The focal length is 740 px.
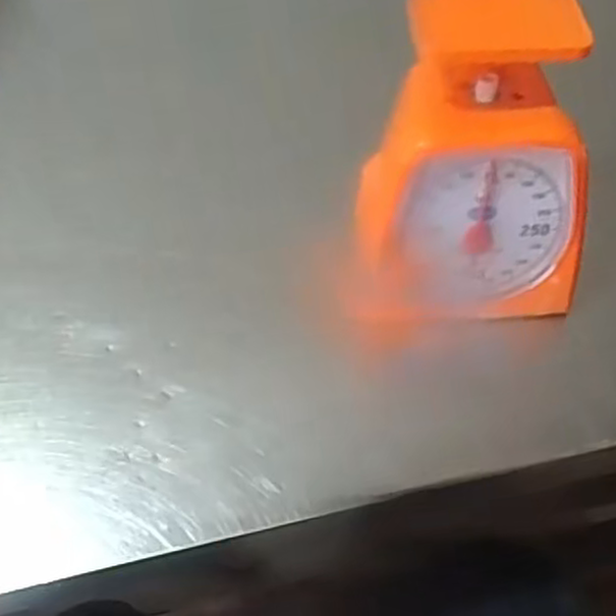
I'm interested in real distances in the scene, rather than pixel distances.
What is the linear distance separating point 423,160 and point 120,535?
252 millimetres

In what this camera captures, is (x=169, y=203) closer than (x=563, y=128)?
No

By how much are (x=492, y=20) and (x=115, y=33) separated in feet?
1.356

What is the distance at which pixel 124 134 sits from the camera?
1.901ft

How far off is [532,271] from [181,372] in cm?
21.2

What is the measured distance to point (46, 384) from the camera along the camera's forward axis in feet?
1.414

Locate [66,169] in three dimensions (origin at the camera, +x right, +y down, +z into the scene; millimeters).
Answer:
(-182, -104, 554)

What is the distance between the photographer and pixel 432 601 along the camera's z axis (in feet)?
1.804

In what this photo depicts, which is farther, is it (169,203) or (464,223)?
(169,203)

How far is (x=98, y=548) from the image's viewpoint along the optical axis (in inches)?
14.78

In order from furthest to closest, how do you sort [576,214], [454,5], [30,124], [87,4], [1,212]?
[87,4] → [30,124] → [1,212] → [576,214] → [454,5]

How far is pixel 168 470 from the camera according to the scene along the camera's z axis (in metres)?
0.399

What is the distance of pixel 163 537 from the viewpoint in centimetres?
37.4

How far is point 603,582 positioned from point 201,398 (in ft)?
3.064

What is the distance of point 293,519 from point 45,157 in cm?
34.6

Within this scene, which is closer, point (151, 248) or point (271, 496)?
point (271, 496)

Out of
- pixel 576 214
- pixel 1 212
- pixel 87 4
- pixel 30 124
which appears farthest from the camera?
pixel 87 4

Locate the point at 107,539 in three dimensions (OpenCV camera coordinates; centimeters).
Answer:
(-10.7, 12.3, 37.6)

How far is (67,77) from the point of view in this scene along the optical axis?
0.625 meters

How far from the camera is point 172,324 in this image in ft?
1.516

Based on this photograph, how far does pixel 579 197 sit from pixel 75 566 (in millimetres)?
329

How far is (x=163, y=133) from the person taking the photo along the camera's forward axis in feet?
1.901

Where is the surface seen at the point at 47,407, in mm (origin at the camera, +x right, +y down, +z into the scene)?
(-154, 59, 421)
